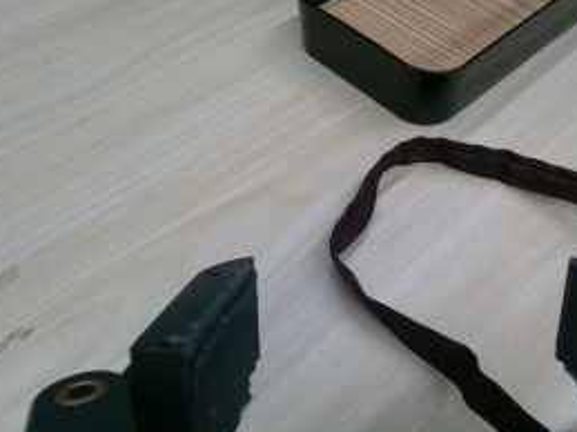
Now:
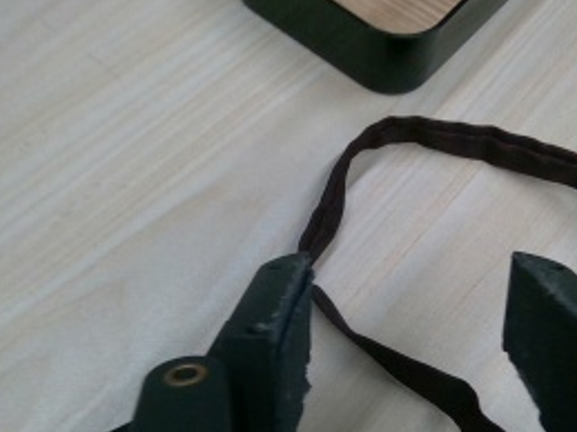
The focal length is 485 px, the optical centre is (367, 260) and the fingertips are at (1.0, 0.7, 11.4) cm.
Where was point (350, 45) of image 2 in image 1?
[391, 85]
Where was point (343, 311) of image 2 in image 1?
[368, 289]
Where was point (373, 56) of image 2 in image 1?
[408, 91]
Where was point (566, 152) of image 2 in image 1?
[570, 172]
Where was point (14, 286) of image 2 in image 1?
[99, 248]
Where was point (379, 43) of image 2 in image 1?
[414, 79]
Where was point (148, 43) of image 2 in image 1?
[226, 77]
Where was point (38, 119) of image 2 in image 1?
[135, 127]
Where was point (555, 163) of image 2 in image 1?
[562, 182]
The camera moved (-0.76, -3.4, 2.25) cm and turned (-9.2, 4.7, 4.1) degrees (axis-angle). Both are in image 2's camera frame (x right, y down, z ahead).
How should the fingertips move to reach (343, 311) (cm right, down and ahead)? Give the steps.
In image 1: (368, 289)
Lens distortion: small
Corrected for the turn = (368, 289) rotated by (9.2, -4.7, -4.1) degrees = (327, 212)
Disparity in y = 212 − 311 = -99 px
Pixels from centre = 212 − 260 = -48 px
Depth = (focal length × move down − pixels from centre × move ahead) / disparity = (485 × (-3.4) − (-48) × 2.25) / (-99) = (-1649 − (-108)) / (-99) = -1541 / (-99) = 15.6 cm
Right of the camera = (x − centre x) × depth / focal length = (343 − 367) × 15.6 / 485 = -0.8 cm
Down from the camera = (y − centre y) × depth / focal length = (311 − 260) × 15.6 / 485 = 1.6 cm
From the fingertips = (right, down, depth) − fingertips = (-0.8, 1.6, 15.6) − (1.0, 0.7, 11.4) = (-1.8, 0.9, 4.2) cm
Between the fingers? no
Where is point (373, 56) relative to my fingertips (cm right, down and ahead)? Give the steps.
In image 1: (408, 91)
Lens distortion: small
Corrected for the turn = (408, 91) rotated by (9.2, -4.7, -4.1) degrees = (354, -3)
Disparity in y = -3 − 56 = -59 px
Pixels from centre = -3 − 260 = -263 px
Depth = (focal length × move down − pixels from centre × move ahead) / disparity = (485 × (-3.4) − (-263) × 2.25) / (-59) = (-1649 − (-591.75)) / (-59) = -1057.25 / (-59) = 17.9 cm
Right of the camera = (x − centre x) × depth / focal length = (373 − 367) × 17.9 / 485 = 0.2 cm
Down from the camera = (y − centre y) × depth / focal length = (56 − 260) × 17.9 / 485 = -7.5 cm
From the fingertips = (right, down, depth) − fingertips = (0.2, -7.5, 17.9) − (1.0, 0.7, 11.4) = (-0.8, -8.2, 6.5) cm
Between the fingers? no
